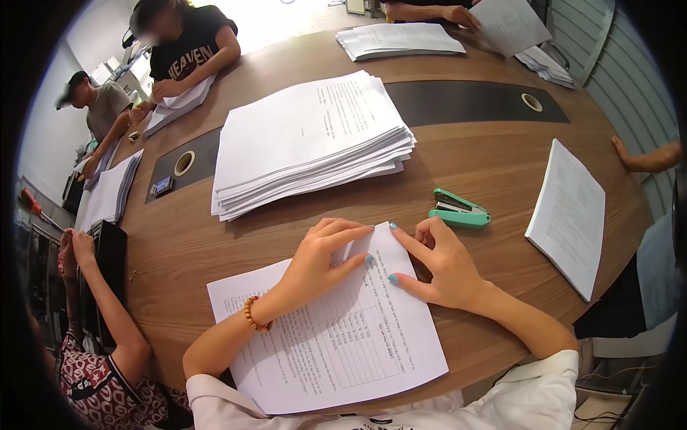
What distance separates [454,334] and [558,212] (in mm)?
286

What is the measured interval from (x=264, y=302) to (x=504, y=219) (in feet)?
1.170

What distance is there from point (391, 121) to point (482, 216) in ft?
0.624

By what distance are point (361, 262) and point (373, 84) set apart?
31.7cm

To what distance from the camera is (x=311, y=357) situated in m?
0.237

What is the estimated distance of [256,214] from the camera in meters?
0.329

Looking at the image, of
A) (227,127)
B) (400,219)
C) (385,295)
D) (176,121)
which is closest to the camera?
(385,295)

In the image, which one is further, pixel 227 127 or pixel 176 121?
pixel 176 121

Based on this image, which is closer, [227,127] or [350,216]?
[350,216]

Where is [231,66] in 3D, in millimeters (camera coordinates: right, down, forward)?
(-396, -496, 514)

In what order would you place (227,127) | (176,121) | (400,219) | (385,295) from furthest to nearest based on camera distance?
(176,121) > (227,127) > (400,219) > (385,295)

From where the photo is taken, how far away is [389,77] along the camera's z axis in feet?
1.359

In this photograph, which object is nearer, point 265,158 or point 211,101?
point 265,158

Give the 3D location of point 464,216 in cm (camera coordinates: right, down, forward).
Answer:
(15.4, -0.2, 27.9)

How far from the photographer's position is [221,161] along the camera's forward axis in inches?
12.73

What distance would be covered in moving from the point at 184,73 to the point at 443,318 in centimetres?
112.2

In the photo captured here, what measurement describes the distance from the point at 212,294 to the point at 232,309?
0.044 meters

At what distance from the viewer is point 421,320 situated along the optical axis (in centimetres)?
24.2

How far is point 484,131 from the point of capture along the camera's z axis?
1.120 feet

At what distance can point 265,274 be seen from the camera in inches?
11.07

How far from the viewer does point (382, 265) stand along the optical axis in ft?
0.891

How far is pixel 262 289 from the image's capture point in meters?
0.275

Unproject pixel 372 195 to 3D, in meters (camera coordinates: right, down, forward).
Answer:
(0.029, -0.032, 0.327)
